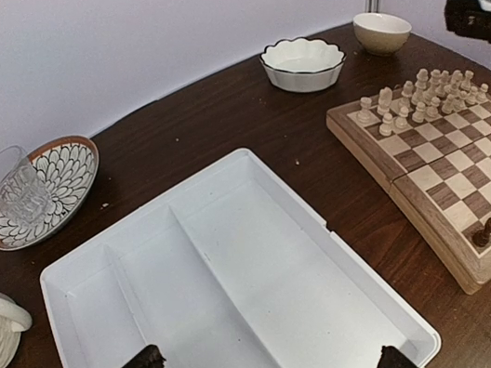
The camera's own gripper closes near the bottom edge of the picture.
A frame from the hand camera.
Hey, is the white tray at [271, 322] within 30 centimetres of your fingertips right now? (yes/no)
Yes.
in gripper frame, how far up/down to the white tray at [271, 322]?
11.4 centimetres down.
